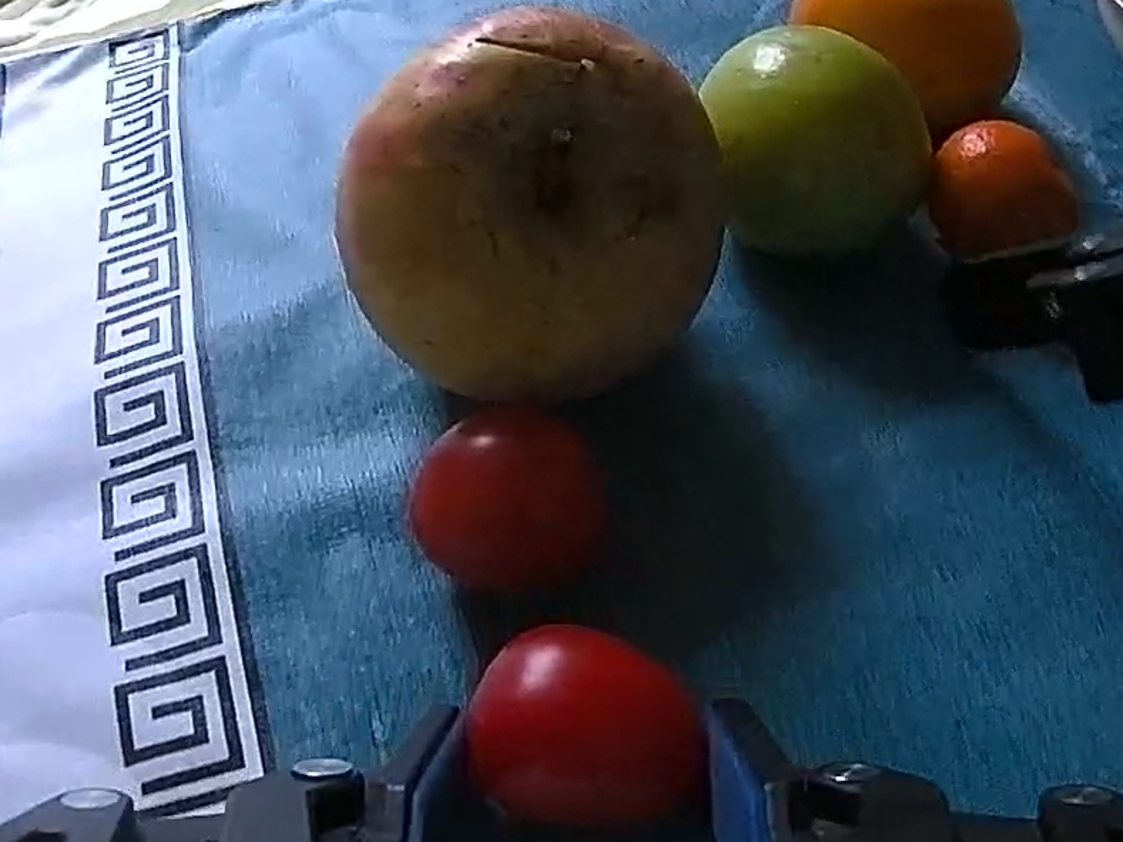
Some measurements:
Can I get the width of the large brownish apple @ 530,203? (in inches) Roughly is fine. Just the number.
3
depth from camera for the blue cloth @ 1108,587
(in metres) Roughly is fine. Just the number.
0.18
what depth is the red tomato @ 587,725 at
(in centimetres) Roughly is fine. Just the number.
14
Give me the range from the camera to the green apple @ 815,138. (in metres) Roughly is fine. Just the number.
0.20
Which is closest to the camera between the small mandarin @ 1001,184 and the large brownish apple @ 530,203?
large brownish apple
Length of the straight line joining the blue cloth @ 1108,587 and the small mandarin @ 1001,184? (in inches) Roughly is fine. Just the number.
4
